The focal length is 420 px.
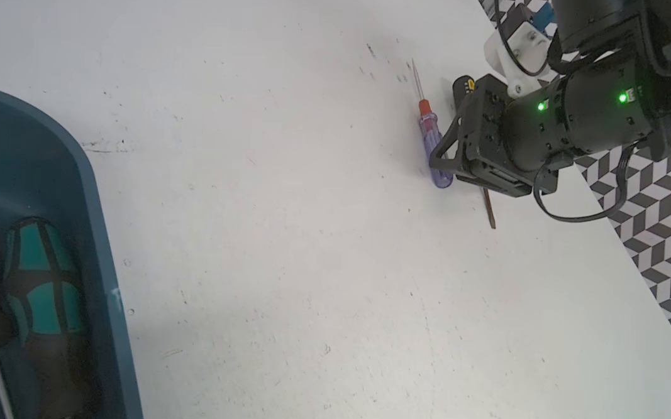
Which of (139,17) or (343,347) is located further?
(139,17)

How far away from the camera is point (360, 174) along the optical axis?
40.4 centimetres

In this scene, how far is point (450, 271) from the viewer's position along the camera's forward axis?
15.41 inches

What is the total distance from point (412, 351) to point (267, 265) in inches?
5.12

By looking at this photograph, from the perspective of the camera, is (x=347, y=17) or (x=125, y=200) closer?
(x=125, y=200)

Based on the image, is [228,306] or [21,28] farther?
[21,28]

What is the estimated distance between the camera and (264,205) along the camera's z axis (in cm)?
33.6

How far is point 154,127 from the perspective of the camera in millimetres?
330

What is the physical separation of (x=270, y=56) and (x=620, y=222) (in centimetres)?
57.0

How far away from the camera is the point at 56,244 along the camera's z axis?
0.222m

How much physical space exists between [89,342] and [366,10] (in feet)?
1.618

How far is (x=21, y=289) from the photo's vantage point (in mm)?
206

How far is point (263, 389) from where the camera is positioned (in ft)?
0.849

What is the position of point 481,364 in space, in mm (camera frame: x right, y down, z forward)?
(128, 127, 348)

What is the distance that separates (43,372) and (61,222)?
3.12 inches

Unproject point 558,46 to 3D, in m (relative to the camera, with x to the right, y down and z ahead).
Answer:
(0.165, -0.111, 0.321)

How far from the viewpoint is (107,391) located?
19.4cm
